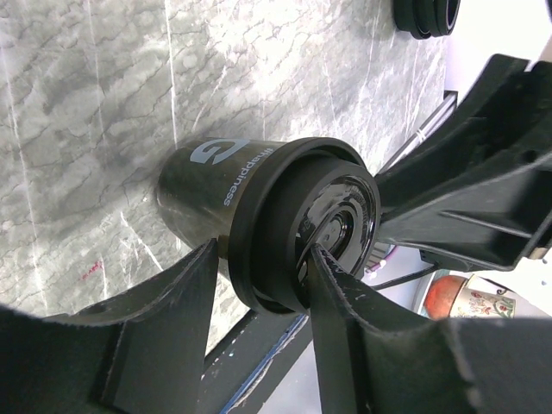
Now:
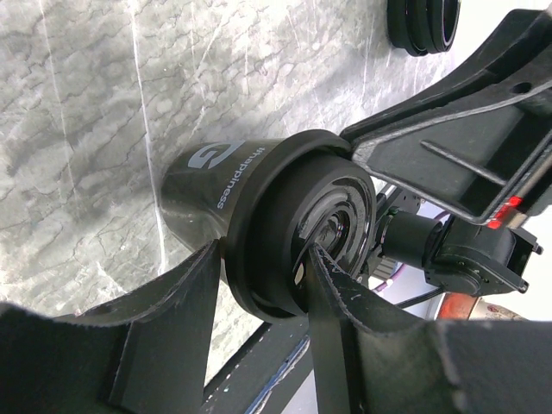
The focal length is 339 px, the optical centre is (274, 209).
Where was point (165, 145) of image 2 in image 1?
[188, 100]
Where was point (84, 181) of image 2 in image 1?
[113, 128]
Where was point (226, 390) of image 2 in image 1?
[231, 355]
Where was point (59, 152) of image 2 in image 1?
[92, 95]
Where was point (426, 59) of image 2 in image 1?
[426, 44]
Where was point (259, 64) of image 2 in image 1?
[277, 30]
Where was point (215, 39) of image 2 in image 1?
[238, 0]
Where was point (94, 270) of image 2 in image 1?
[117, 219]
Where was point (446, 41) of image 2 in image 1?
[448, 24]
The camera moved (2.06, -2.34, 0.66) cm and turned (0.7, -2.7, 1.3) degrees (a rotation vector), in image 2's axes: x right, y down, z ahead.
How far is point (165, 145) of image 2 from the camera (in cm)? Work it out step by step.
Match in image 1: (188, 100)
Lens distortion: small
Corrected for the turn = (188, 100) rotated by (-0.7, 2.7, -1.3) degrees = (203, 107)
Disparity in x = 203 - 165 = 38 px
Pixels from centre = 203 - 274 = -71 px
Depth = (focal length · move right - pixels from centre · move ahead) / disparity = (339 · 2.06 - (-71) · 0.66) / 38 = (698.34 - (-46.86)) / 38 = 745.2 / 38 = 19.6 cm
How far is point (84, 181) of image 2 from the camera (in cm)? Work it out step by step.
Match in image 1: (113, 128)
Lens distortion: small
Corrected for the turn = (113, 128) rotated by (-0.7, 2.7, -1.3) degrees = (131, 137)
Disparity in x = 131 - 84 = 47 px
Pixels from centre = 131 - 274 = -143 px
Depth = (focal length · move right - pixels from centre · move ahead) / disparity = (339 · 2.06 - (-143) · 0.66) / 47 = (698.34 - (-94.38)) / 47 = 792.72 / 47 = 16.9 cm
